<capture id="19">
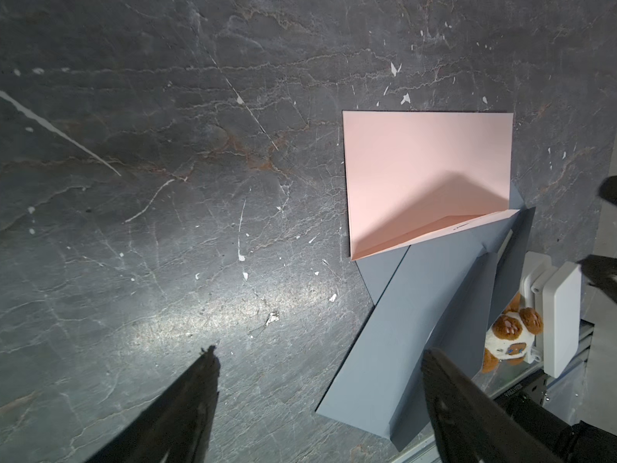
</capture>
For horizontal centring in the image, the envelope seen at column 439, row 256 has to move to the left.
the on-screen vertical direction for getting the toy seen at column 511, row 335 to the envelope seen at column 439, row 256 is up
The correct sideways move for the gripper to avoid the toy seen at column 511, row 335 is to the left.
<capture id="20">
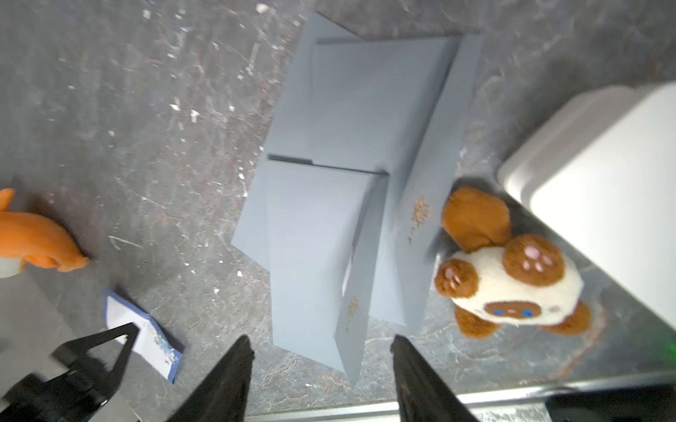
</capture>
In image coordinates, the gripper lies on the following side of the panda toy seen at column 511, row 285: left.
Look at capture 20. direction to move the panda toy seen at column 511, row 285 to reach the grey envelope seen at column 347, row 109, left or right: left
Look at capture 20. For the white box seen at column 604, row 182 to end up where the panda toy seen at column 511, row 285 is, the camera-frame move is 1.5cm left, 5.6cm down and 3.7cm forward.
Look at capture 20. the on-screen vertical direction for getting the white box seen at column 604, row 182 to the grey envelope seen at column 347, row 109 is up
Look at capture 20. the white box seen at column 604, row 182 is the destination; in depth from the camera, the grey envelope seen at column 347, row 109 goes closer
